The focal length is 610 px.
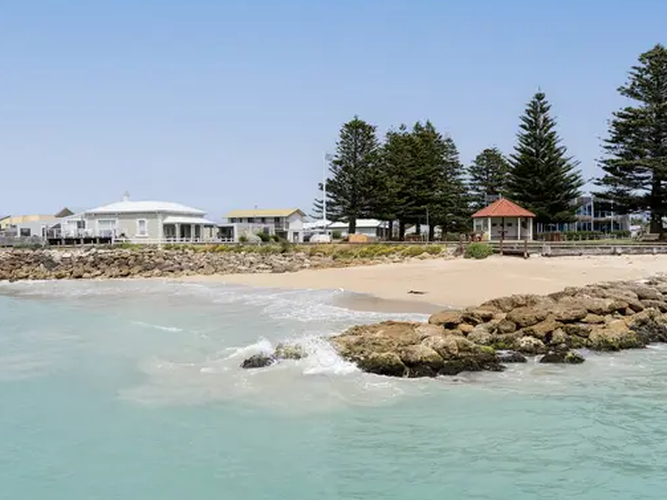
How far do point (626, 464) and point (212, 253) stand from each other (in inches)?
1446

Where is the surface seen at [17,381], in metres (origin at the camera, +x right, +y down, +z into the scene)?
(-5.76, 2.40, 11.10)

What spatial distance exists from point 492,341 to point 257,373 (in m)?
4.99

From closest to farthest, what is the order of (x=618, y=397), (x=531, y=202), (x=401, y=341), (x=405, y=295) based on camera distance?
(x=618, y=397), (x=401, y=341), (x=405, y=295), (x=531, y=202)

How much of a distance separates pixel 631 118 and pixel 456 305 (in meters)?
29.2

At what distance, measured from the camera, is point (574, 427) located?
8012 millimetres

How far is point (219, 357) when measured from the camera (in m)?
12.3

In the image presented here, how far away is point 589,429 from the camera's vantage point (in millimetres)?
7956

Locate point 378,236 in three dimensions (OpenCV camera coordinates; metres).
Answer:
(5.13, -1.51, 68.98)

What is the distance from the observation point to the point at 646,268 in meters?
25.1

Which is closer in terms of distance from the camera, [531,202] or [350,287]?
[350,287]

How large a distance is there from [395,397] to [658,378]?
187 inches

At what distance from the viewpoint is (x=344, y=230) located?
69450mm

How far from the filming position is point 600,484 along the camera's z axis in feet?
20.8

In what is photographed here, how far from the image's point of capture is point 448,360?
10985mm

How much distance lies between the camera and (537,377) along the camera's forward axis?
408 inches

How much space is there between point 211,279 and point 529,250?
17.4 meters

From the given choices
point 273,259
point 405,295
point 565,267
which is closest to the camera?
point 405,295

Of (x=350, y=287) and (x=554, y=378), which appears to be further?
(x=350, y=287)

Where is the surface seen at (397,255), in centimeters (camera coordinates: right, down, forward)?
(375, 31, 3569)

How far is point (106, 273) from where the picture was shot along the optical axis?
3710cm

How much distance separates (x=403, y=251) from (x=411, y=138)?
1763 cm

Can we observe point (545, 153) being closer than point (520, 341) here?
No
